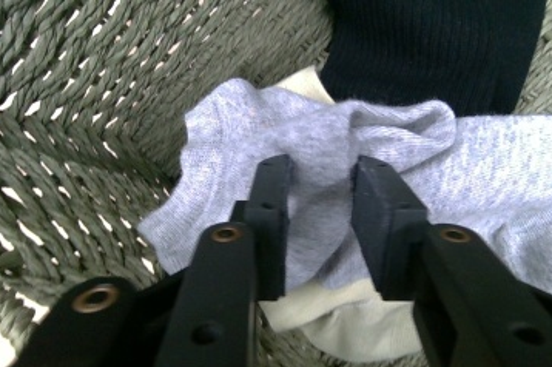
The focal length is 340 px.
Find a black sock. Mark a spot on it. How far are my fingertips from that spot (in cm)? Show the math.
Where the fingertips would meet: pixel (329, 191), depth ≈ 11.2 cm
Black sock: pixel (435, 47), depth ≈ 13.1 cm
Ahead = object depth - fingertip depth = 13.1 - 11.2 = 1.9 cm
Right of the fingertips ≈ 4.4 cm
Down from the fingertips ≈ -5.7 cm
Distance = sqrt(ahead^2 + right^2 + down^2) = sqrt(1.9^2 + 4.4^2 + (-5.7)^2) = 7.4 cm
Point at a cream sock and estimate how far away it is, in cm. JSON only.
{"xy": [343, 327], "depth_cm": 15.4}
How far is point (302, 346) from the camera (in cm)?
16.5
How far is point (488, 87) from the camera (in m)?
0.127
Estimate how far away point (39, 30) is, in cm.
10.5
